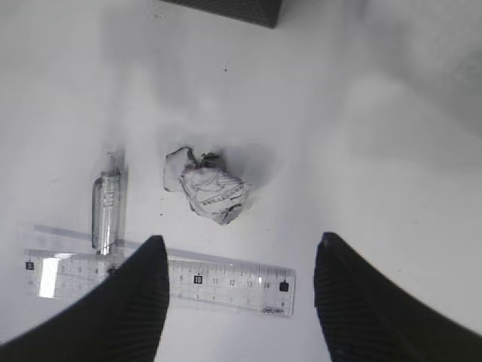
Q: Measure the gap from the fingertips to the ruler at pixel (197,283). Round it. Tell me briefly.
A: The ruler at pixel (197,283) is 11 centimeters away.
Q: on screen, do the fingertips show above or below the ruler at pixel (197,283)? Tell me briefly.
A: The fingertips appear above the ruler at pixel (197,283) in the photo.
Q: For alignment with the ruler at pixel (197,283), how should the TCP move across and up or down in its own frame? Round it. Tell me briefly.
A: Move the gripper 2 centimeters left and 8 centimeters down.
